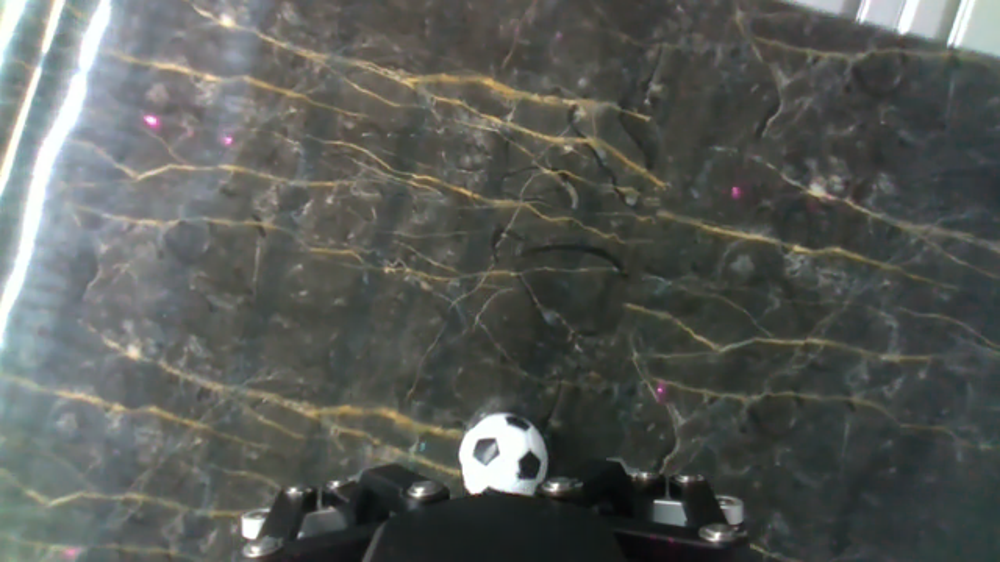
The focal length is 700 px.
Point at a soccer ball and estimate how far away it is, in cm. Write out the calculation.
Position in the image: (502, 451)
Edge pixels: (460, 454), (546, 454)
Apparent size = 546 − 460 = 86 px
Real size ≈ 3.4 cm
Distance from the camera = focal length × real size / apparent size = 700 × 3.4 / 86 = 27.7 cm
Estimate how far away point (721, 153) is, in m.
0.29
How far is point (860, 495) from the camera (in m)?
0.29
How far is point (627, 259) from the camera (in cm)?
29.7
